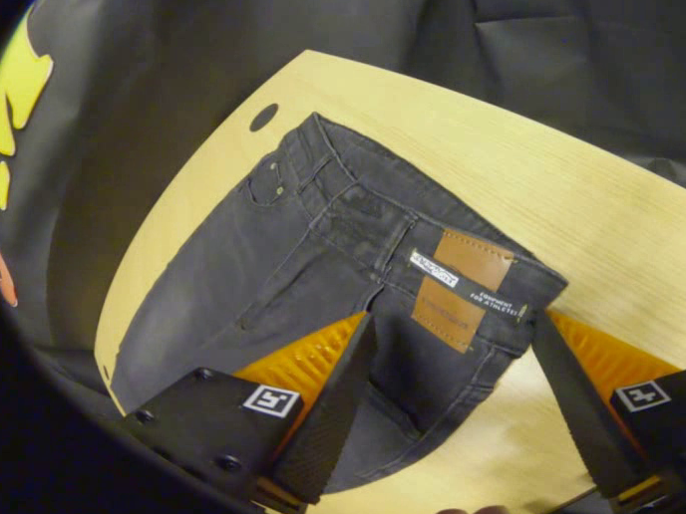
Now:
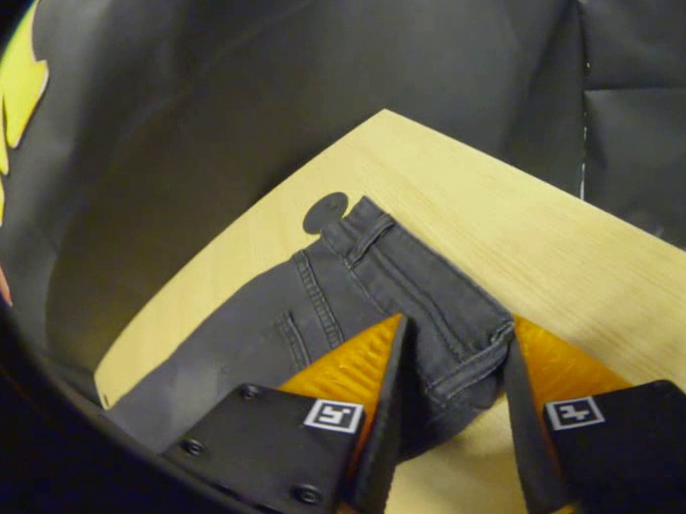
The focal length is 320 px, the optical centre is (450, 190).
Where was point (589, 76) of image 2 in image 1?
[478, 11]
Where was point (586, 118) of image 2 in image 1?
[480, 44]
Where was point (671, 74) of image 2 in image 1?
[548, 5]
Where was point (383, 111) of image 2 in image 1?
[306, 51]
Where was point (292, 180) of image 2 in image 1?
[243, 108]
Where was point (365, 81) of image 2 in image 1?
[289, 34]
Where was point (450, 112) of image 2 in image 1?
[355, 49]
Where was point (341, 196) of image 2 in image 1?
[277, 107]
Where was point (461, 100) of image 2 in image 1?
[363, 39]
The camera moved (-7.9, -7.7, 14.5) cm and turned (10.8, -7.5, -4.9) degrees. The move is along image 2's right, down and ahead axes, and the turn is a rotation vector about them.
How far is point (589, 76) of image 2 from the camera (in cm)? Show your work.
In image 1: (478, 11)
Lens distortion: too large to triangulate
Estimated depth: about 51.2 cm
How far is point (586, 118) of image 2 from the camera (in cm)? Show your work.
In image 1: (480, 44)
Lens distortion: too large to triangulate
Estimated depth: about 57.5 cm
